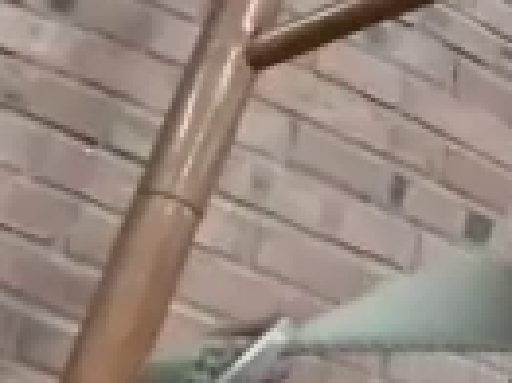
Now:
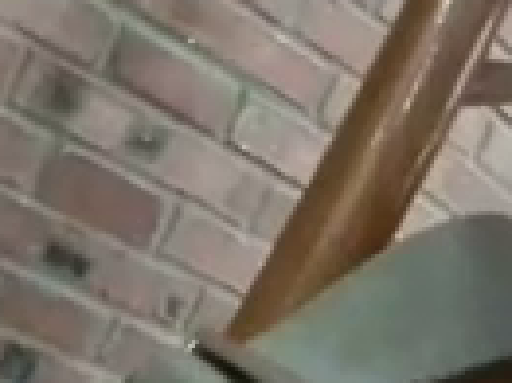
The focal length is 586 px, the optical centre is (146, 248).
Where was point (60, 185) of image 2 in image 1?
out of view
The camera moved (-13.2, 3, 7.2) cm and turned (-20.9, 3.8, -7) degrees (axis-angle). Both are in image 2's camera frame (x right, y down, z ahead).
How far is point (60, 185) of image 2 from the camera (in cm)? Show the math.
Match in image 1: out of view, so can't triangulate
Depth by eye ≈ 49.4 cm
